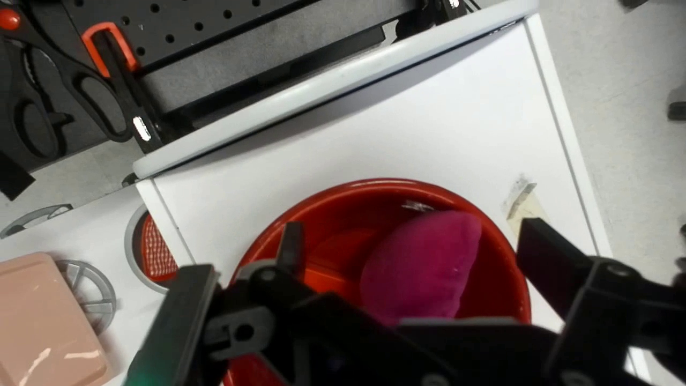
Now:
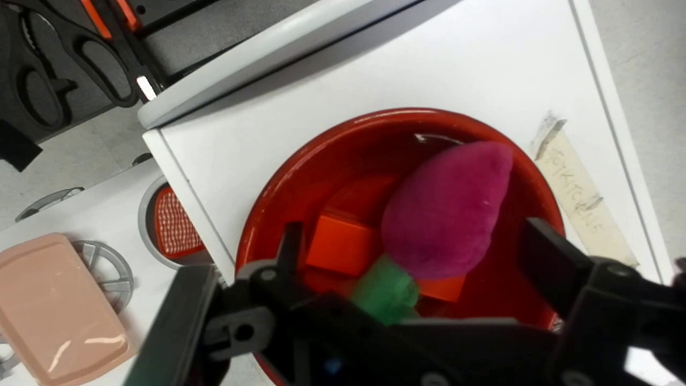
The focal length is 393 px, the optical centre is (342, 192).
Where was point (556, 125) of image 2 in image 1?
[527, 188]
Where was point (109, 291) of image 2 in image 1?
[91, 313]
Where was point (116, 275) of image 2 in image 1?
[98, 296]
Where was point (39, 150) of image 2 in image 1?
[32, 179]
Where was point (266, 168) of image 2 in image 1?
[253, 218]
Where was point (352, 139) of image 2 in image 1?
[334, 203]
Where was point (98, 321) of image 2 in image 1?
[77, 340]
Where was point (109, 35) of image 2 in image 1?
[108, 75]
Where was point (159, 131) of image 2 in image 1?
[153, 180]
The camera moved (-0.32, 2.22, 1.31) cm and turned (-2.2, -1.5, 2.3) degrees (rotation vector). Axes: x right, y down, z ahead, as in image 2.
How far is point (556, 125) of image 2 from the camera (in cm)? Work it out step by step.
In image 1: (527, 188)
Lens distortion: small
Corrected for the turn = (527, 188) rotated by (2.2, 1.5, -2.3) degrees = (539, 165)
Parallax in y = 165 - 125 = 40 px
Pixels from centre = 165 - 192 = -27 px
Depth = (focal length · move down - pixels from centre · move ahead) / parallax = (393 · 2.22 - (-27) · 1.31) / 40 = (872.46 - (-35.37)) / 40 = 907.83 / 40 = 22.7 cm
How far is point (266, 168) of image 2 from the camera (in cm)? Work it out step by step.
In image 1: (253, 218)
Lens distortion: small
Corrected for the turn = (253, 218) rotated by (2.2, 1.5, -2.3) degrees = (265, 206)
Parallax in y = 206 - 168 = 38 px
Pixels from centre = 206 - 192 = 14 px
Depth = (focal length · move down - pixels from centre · move ahead) / parallax = (393 · 2.22 - 14 · 1.31) / 38 = (872.46 - 18.34) / 38 = 854.12 / 38 = 22.5 cm
